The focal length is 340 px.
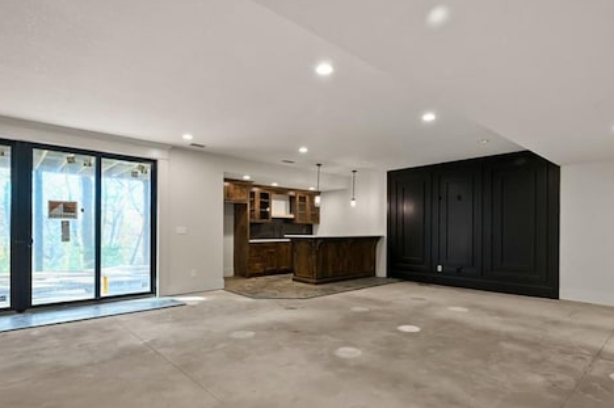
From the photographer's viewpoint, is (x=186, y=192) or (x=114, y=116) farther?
(x=186, y=192)

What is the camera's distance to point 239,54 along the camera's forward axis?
298cm

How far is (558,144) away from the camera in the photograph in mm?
4699

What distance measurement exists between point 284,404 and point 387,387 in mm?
791

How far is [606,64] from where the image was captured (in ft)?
8.34

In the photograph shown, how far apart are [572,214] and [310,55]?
5540mm

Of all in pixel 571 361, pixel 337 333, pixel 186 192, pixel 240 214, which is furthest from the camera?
pixel 240 214

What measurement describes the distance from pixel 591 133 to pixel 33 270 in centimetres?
753

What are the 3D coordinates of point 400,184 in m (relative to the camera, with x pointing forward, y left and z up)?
(8.44, -2.28, 0.44)

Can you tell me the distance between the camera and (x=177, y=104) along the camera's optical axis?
4166mm

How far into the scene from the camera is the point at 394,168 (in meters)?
8.38

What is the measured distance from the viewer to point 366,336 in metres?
3.68

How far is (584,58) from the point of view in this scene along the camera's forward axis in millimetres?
2455

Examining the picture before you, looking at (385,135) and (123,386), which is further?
(385,135)

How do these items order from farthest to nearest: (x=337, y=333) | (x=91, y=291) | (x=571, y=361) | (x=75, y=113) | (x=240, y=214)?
(x=240, y=214), (x=91, y=291), (x=75, y=113), (x=337, y=333), (x=571, y=361)

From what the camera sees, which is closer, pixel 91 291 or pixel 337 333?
pixel 337 333

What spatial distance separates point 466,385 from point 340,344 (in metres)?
1.26

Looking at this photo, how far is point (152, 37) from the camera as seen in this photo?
8.99ft

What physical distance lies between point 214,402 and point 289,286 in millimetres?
4906

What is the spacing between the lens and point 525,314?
4.76 meters

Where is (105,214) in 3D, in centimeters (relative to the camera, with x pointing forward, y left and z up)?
(563, 328, -20)

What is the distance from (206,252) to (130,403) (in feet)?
14.7

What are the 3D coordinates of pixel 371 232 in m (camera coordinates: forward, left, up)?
(9.01, -1.71, -0.80)
